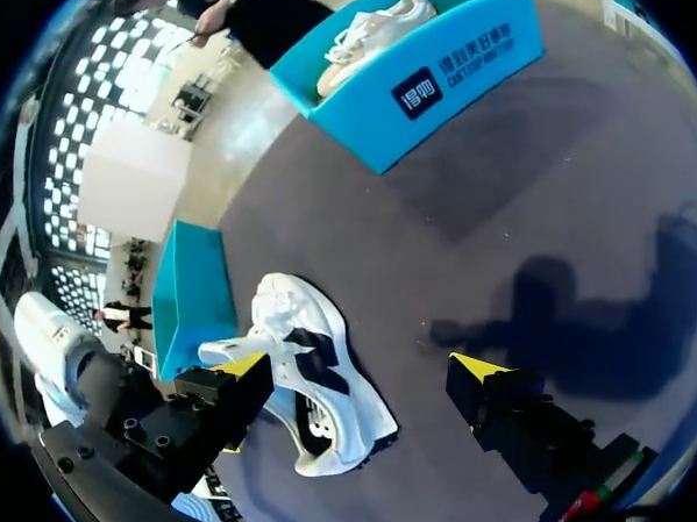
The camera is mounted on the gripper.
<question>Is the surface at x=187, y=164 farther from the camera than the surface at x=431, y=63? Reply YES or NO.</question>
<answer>YES</answer>
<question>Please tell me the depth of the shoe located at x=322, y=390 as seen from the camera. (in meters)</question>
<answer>0.23 m</answer>
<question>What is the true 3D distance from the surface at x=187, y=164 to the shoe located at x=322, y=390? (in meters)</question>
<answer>6.36 m</answer>
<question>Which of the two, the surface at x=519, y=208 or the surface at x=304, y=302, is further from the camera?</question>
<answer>the surface at x=304, y=302</answer>
